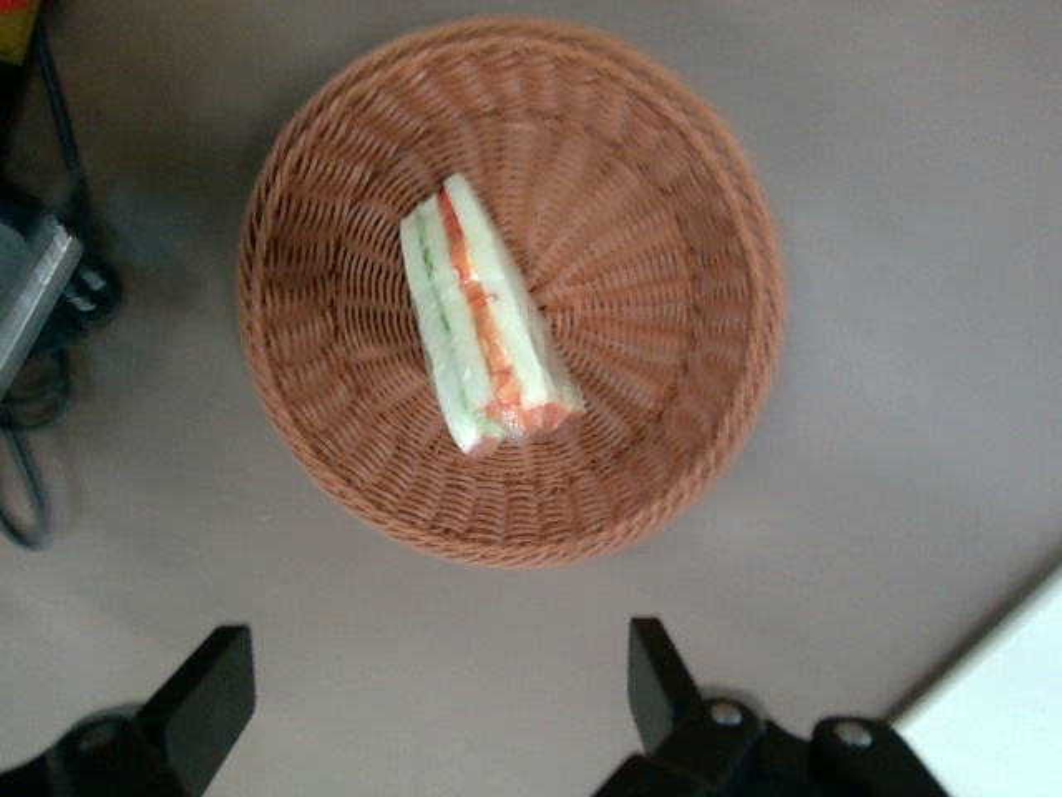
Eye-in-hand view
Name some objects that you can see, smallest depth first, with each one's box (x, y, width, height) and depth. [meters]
wrapped sandwich: [400, 174, 184, 281]; 0.285 m
brown wicker basket: [239, 20, 544, 548]; 0.370 m

